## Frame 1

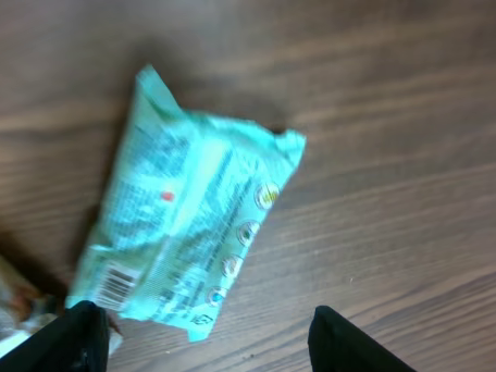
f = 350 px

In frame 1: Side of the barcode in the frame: left.
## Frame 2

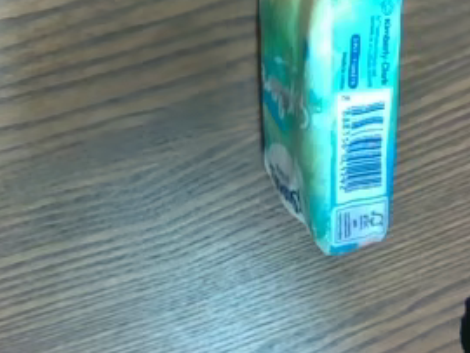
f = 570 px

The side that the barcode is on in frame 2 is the right.
